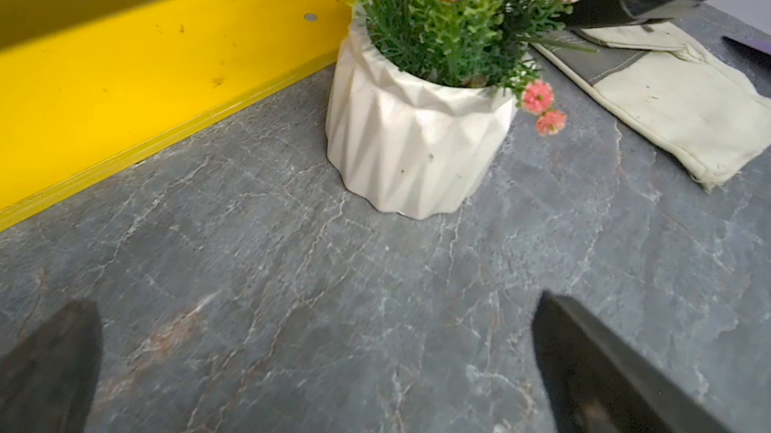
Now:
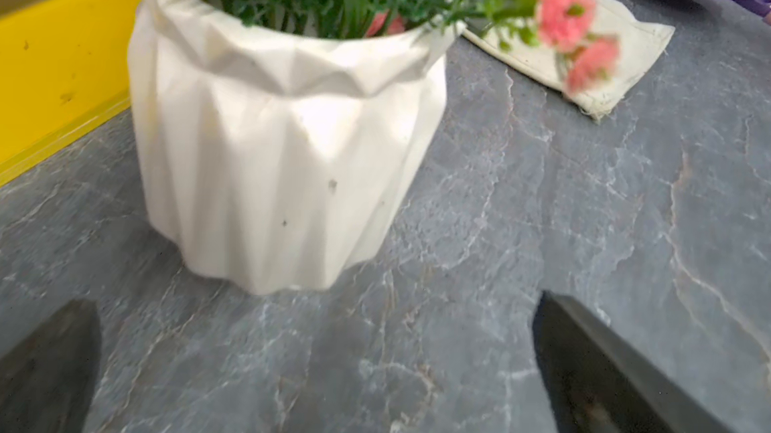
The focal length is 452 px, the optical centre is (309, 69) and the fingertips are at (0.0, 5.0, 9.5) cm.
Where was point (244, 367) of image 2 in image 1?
[367, 346]
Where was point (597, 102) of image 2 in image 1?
[711, 171]
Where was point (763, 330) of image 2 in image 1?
out of view
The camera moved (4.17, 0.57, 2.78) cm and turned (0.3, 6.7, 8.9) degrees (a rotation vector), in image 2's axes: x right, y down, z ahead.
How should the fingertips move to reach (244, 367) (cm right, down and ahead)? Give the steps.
In image 1: (367, 346)
Lens distortion: small
With the camera's turn undone = (367, 346) rotated by (-0.3, -6.7, -8.9) degrees = (356, 337)
Parallax in x = 356 - 244 = 112 px
Pixels from centre = 356 - 309 = 47 px
Depth = (focal length * move right - pixels from centre * move ahead) / parallax = (452 * 4.17 - 47 * 2.78) / 112 = (1884.84 - 130.66) / 112 = 1754.18 / 112 = 15.7 cm
Right of the camera ≈ -2.2 cm
Down from the camera ≈ 9.7 cm
From the fingertips = (right, down, depth) - fingertips = (-2.2, 9.7, 15.7) - (0.0, 5.0, 9.5) = (-2.2, 4.7, 6.2) cm
Between the fingers? no
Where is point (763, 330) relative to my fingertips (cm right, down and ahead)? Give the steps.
In image 1: out of view, so can't triangulate
Depth ≈ 18.4 cm
Right of the camera ≈ 18.5 cm
Down from the camera ≈ 10.0 cm
From the fingertips = (right, down, depth) - fingertips = (18.5, 10.0, 18.4) - (0.0, 5.0, 9.5) = (18.5, 5.0, 8.9) cm
Between the fingers? no
